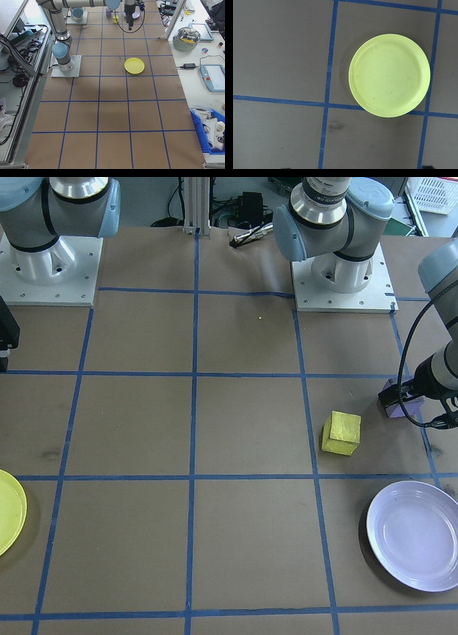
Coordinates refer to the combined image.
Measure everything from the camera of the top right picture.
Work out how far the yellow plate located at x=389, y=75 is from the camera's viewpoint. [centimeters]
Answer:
48.7 cm.
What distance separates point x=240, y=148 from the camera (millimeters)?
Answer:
471 mm.
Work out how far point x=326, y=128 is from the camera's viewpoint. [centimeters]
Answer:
48.5 cm.
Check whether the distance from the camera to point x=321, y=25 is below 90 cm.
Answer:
Yes.
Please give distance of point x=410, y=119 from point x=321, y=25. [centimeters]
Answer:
29.7 cm.
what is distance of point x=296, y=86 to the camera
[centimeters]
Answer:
47.4 cm.
